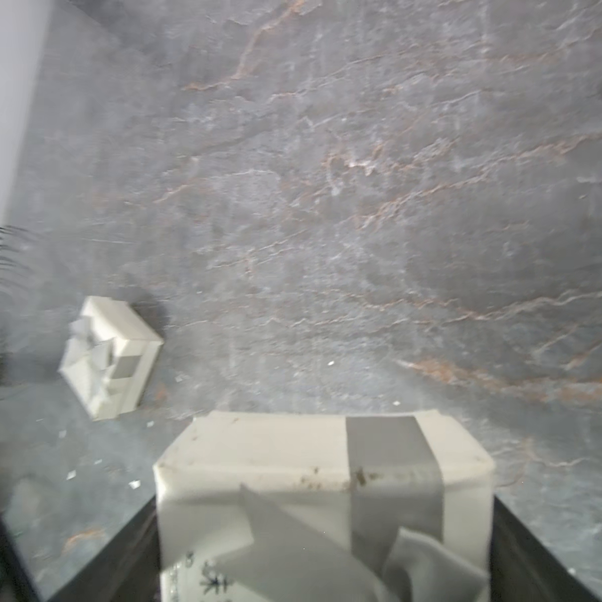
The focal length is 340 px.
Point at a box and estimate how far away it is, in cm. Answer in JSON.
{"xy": [114, 345], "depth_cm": 27.5}
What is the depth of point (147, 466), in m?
0.299
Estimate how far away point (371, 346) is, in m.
0.203
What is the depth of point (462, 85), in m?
0.190
